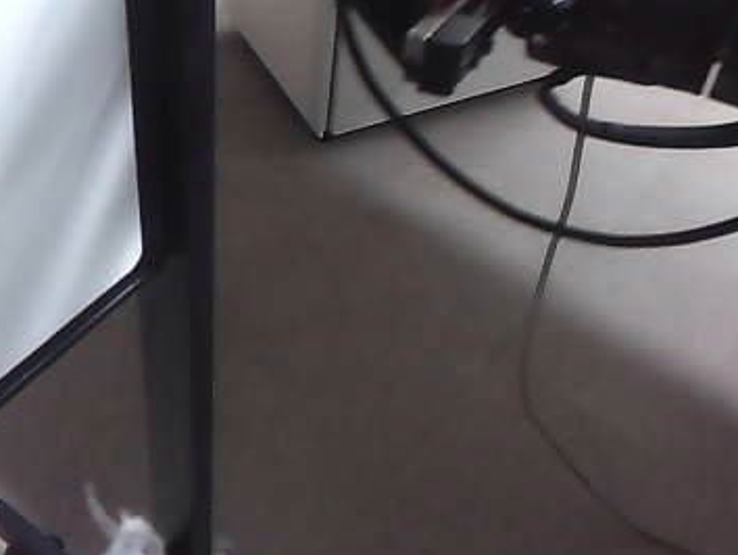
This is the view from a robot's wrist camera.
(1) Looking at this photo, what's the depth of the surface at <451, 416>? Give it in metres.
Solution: 1.235 metres
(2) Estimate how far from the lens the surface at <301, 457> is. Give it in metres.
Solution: 1.175 metres
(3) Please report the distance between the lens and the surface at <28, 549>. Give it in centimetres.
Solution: 101.9 centimetres
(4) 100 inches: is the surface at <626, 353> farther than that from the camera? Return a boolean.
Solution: false
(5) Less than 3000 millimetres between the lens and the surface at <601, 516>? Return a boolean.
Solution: true
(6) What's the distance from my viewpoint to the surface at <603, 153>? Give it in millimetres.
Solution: 1598 millimetres
